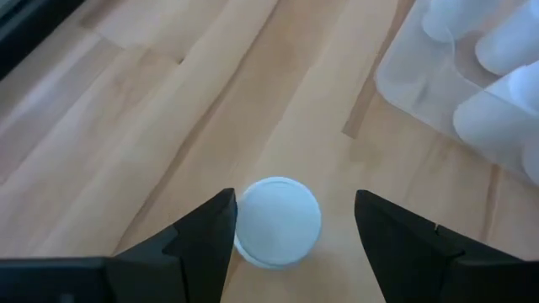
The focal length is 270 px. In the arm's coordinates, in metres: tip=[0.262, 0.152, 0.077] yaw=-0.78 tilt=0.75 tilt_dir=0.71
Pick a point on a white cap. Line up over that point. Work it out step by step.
White cap: pixel (280, 215)
Where the gripper would land: (292, 207)
Offset right in the image ≈ -0.006 m
Offset up in the image ≈ -0.004 m
Image right, in the arm's axes = (cos(yaw), sin(yaw)) = (cos(-0.78), sin(-0.78)) = (0.711, -0.703)
Image up, in the arm's axes = (-sin(yaw), cos(yaw)) = (0.703, 0.711)
Move = offset right × image right + offset up × image up = -0.006 × (0.711, -0.703) + (-0.004) × (0.703, 0.711) = (-0.007, 0.001) m
Goal = tip + move = (0.262, 0.152) + (-0.007, 0.001) = (0.255, 0.153) m
Distance to move = √((-0.007)² + 0.001²) = 0.007 m
Already lined up (within 0.02 m)? 0.007 < 0.02, so yes
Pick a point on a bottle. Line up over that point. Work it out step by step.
Bottle: pixel (453, 16)
Where the gripper would land: (292, 207)
Offset right in the image ≈ 0.137 m
Offset up in the image ≈ 0.158 m
Image right, in the arm's axes = (cos(yaw), sin(yaw)) = (cos(-0.78), sin(-0.78)) = (0.711, -0.703)
Image up, in the arm's axes = (-sin(yaw), cos(yaw)) = (0.703, 0.711)
Move = offset right × image right + offset up × image up = 0.137 × (0.711, -0.703) + 0.158 × (0.703, 0.711) = (0.208, 0.016) m
Goal = tip + move = (0.262, 0.152) + (0.208, 0.016) = (0.470, 0.168) m
Distance to move = √(0.208² + 0.016²) = 0.209 m
Already lined up (within 0.02 m)? 0.209 ≥ 0.02, so no
